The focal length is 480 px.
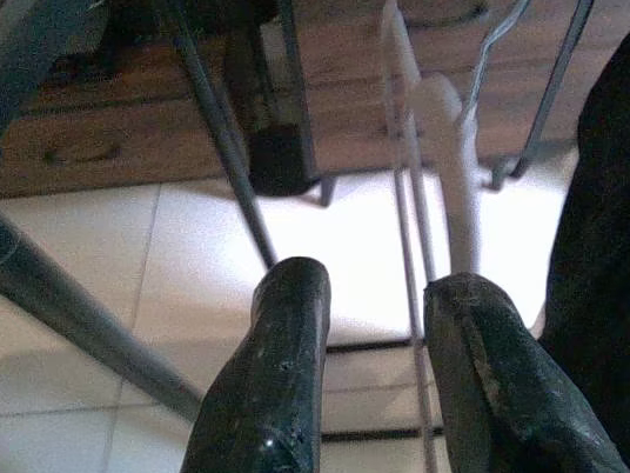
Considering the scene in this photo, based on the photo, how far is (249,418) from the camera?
0.06 meters

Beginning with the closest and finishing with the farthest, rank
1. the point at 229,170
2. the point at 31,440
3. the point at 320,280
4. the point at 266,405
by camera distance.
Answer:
the point at 266,405
the point at 320,280
the point at 229,170
the point at 31,440

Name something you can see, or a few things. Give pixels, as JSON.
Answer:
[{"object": "white hanger", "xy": [448, 160]}]

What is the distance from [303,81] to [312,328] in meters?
0.79

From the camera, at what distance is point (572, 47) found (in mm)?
747

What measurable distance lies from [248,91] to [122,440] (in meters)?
0.71

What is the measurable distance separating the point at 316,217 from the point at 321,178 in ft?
0.28

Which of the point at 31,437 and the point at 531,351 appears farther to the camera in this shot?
the point at 31,437

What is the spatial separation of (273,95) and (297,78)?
24.0 centimetres

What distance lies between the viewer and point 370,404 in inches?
32.49

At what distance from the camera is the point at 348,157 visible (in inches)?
38.40

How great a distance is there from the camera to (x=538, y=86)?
0.82 meters

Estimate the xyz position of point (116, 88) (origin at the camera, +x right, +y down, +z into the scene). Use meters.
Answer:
(-0.361, -0.270, 0.889)

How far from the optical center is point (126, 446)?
836 millimetres

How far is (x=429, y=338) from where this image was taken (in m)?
0.09

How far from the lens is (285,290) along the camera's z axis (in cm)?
8.6

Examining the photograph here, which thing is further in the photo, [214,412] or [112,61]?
[112,61]

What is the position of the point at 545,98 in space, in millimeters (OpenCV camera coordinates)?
(409, -245, 831)
